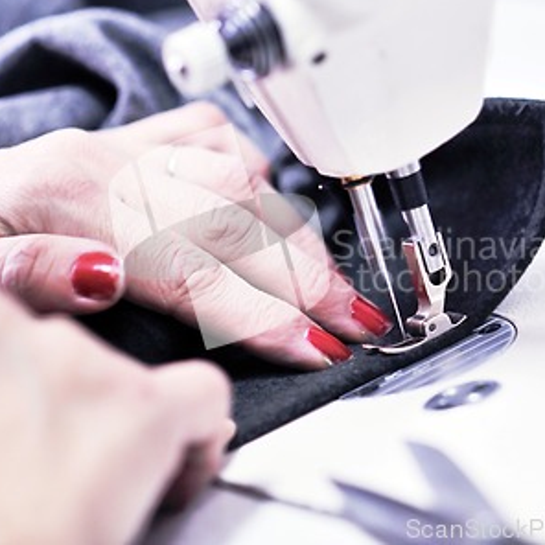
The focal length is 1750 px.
How far does point 280,17 sit from the presser foot located at 418,334? Roughly is fine. Use a full sentence.
Answer: A string stretched from the presser foot located at 418,334 to point 280,17 would measure 104 mm.
How far does point 284,345 sit from point 326,203? Roughly is fine. Use a full sentence.
Answer: A string stretched from point 326,203 to point 284,345 would measure 88 mm.
Compute the depth of the presser foot located at 418,334 in camera coordinates. Roughly is fine. Use a full sentence.
Answer: The camera is separated from the presser foot located at 418,334 by 458 mm.
Identify the one closer to the camera: point 284,345 or point 326,203. Use a full sentence.
Answer: For point 284,345 versus point 326,203, closer to the camera is point 284,345.
Is point 280,17 nearer the camera than point 173,242, or is it the reverse? Use a full sentence.
Answer: Of point 280,17 and point 173,242, the shallower in depth is point 280,17.
